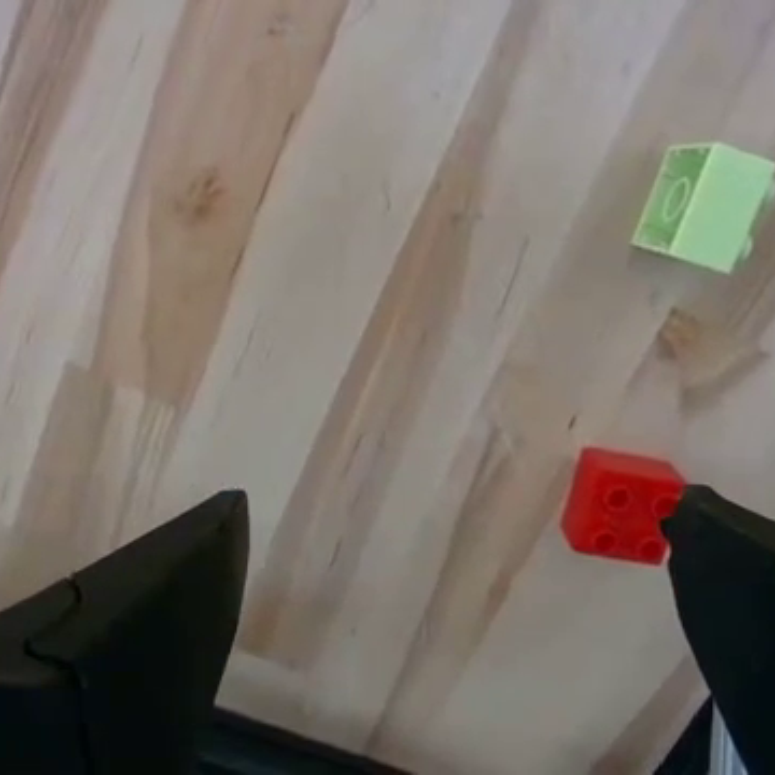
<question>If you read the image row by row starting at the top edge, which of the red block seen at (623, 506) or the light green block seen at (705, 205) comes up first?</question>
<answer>the light green block</answer>
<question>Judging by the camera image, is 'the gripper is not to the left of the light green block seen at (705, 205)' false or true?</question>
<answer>false</answer>
